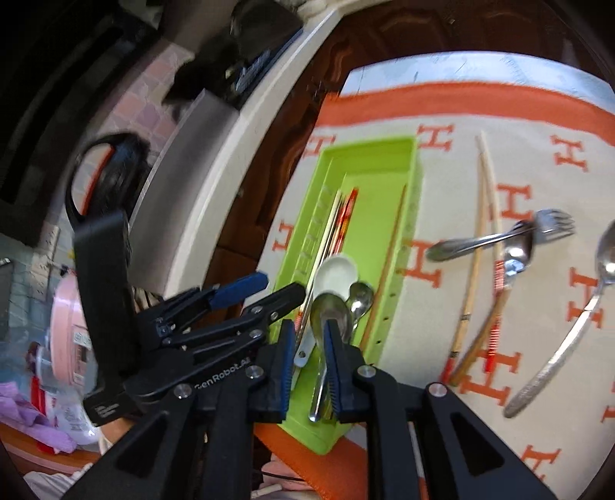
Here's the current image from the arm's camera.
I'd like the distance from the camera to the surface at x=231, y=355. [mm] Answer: 108
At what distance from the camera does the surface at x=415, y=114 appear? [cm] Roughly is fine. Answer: 24
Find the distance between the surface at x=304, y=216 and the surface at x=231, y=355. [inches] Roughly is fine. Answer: 7
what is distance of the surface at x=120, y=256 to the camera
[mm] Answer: 81
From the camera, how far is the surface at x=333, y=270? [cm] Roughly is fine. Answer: 22
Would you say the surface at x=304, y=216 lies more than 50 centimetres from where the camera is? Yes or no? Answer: no
